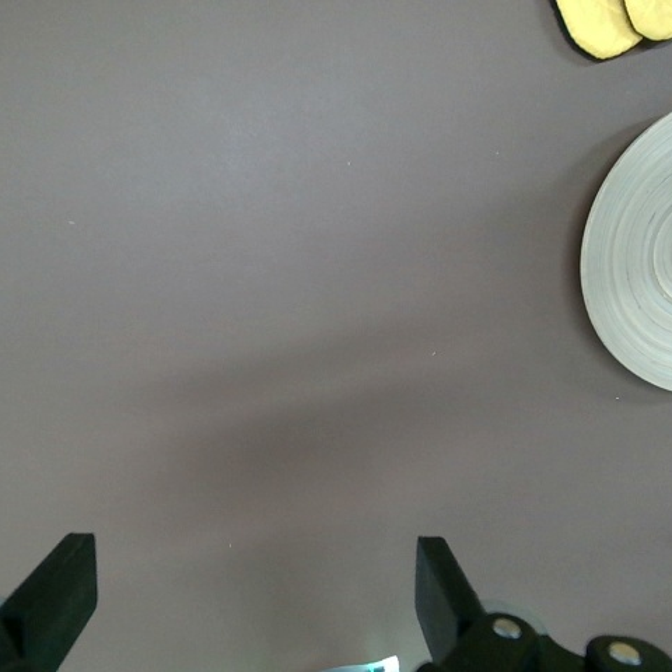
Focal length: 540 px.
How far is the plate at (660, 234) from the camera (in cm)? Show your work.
True size ≈ 26.6 cm
Opposite edges: (658, 121), (658, 385)
Size in the image = 385 - 121 = 264 px
Depth = focal length × true size / size in the image = 540 × 26.6 / 264 = 54.4 cm
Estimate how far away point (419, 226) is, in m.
0.55
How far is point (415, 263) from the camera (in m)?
0.55
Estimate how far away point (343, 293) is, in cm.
55.7
